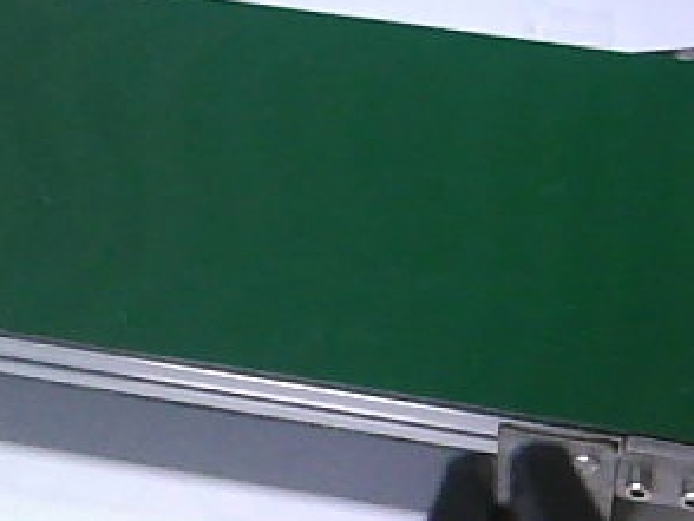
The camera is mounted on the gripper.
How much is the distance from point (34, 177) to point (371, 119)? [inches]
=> About 4.2 inches
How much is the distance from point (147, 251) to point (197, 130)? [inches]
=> About 2.0 inches
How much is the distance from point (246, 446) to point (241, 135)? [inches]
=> About 4.0 inches
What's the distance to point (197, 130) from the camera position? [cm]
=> About 38.6 centimetres
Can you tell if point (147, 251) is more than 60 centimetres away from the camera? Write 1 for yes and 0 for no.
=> 0
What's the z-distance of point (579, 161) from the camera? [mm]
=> About 363 millimetres
